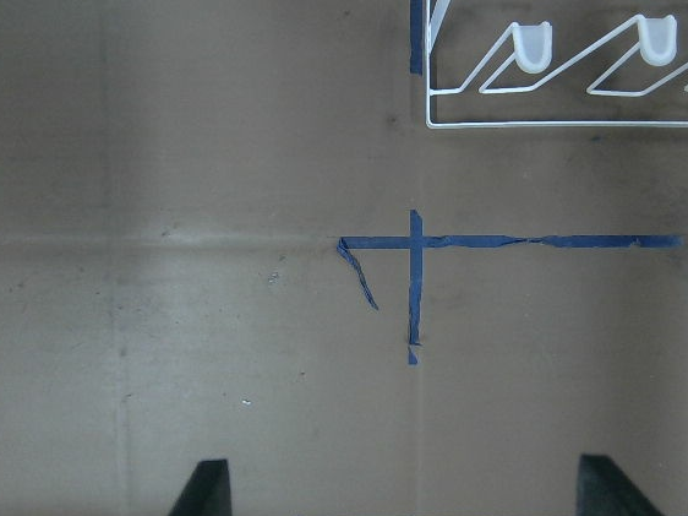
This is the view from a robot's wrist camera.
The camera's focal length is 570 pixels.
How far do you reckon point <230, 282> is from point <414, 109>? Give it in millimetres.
205 millimetres
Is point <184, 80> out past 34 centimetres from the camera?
yes
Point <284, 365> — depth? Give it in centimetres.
47.5 centimetres
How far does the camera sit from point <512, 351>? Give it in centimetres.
46.6 centimetres
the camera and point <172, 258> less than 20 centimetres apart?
no
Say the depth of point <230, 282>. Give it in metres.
0.473 metres
